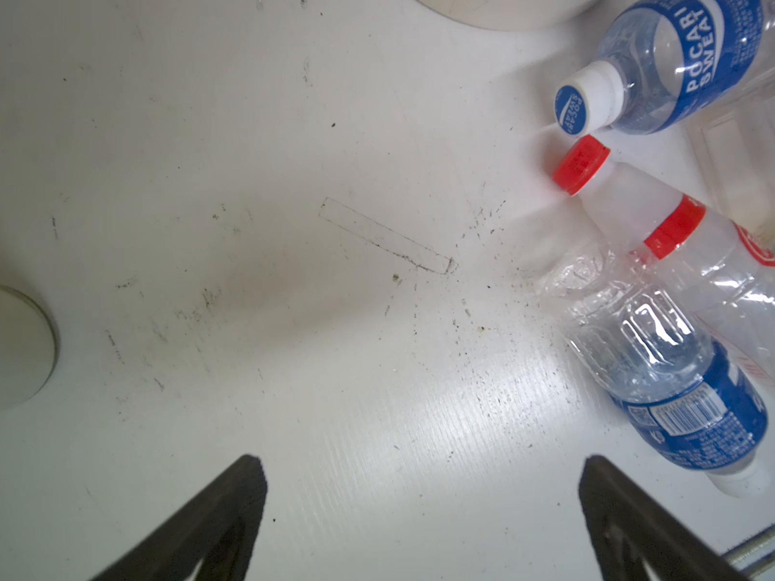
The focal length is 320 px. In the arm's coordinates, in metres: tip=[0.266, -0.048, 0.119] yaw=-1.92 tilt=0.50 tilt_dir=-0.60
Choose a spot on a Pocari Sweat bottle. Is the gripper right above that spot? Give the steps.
Pocari Sweat bottle: at (691, 404)
Where the gripper would land: (400, 380)
Gap right in the image ≈ 0.141 m
Gap up in the image ≈ -0.002 m
Image right, in the arm's axes = (cos(yaw), sin(yaw)) = (cos(-1.92), sin(-1.92)) = (-0.342, -0.940)
Image up, in the arm's axes = (-sin(yaw), cos(yaw)) = (0.940, -0.342)
Move = gap right · image right + gap up · image up = 0.141 · (-0.342, -0.940) + (-0.002) · (0.940, -0.342) = (-0.050, -0.132) m
Goal = tip + move = (0.266, -0.048) + (-0.050, -0.132) = (0.216, -0.180) m
Distance to move = √((-0.050)² + (-0.132)²) = 0.141 m
Lined up (within 0.02 m)? 0.141 ≥ 0.02, so no
